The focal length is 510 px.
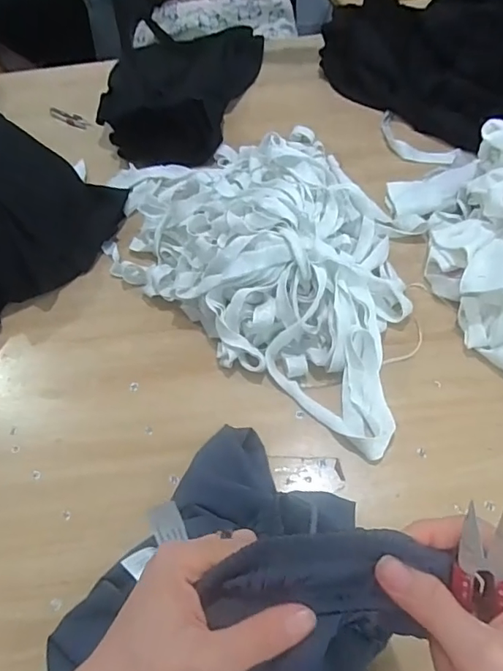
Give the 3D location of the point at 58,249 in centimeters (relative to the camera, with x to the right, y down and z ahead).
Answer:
(-27.2, -12.1, 71.6)

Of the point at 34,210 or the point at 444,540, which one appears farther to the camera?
the point at 34,210

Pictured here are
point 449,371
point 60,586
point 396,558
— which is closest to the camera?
point 396,558

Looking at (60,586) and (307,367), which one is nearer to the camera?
(60,586)

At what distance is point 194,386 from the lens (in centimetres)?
60.8

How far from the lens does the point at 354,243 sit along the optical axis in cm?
69.3

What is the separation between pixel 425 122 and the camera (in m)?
0.867

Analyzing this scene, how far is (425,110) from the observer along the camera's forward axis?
2.838ft

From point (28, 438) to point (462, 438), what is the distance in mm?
488

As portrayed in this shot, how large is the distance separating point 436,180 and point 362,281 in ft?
0.851

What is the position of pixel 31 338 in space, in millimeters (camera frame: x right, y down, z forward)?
(-294, 5, 672)

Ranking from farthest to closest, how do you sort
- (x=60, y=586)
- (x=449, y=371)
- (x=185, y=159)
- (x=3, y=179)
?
1. (x=185, y=159)
2. (x=3, y=179)
3. (x=449, y=371)
4. (x=60, y=586)

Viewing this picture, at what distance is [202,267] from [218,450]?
0.771 feet

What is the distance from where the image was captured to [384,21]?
0.926 meters

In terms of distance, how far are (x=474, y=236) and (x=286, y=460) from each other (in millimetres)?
350

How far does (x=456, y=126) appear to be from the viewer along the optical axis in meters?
0.830

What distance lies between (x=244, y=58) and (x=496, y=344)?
0.747 metres

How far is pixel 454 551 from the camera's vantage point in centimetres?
24.0

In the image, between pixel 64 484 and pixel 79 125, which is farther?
pixel 79 125

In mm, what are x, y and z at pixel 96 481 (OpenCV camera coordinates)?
(-169, 159, 542)

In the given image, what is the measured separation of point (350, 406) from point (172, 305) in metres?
0.271

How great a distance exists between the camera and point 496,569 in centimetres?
23.0

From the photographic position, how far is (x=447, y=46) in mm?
851
